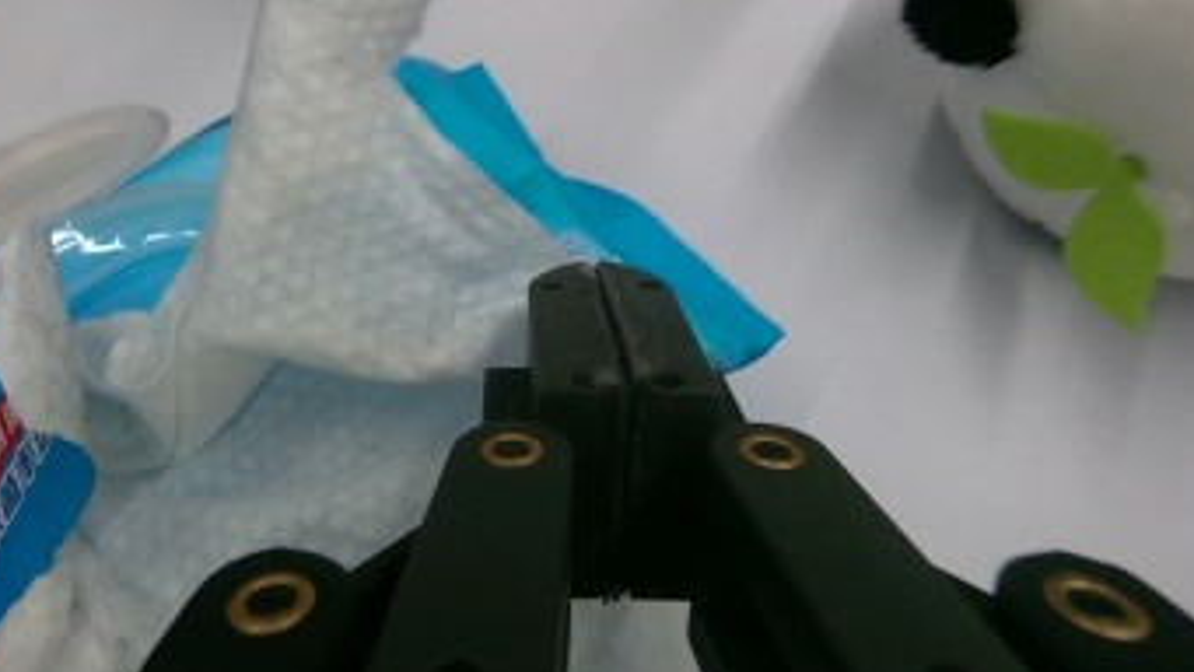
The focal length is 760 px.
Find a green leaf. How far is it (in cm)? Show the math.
Pixel: (1122, 239)
Endpoints: (1093, 303), (1145, 200)
Span in the image = sqrt((1145 - 1093)^2 + (303 - 200)^2) = 115 px
Actual span ≈ 2.6 cm
Distance = focal length * actual span / span in the image = 760 * 2.6 / 115 = 17.2 cm
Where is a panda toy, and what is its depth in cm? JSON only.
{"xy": [1083, 5], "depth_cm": 16.4}
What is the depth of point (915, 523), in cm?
17.9
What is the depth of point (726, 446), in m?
0.075
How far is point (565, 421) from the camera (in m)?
0.082
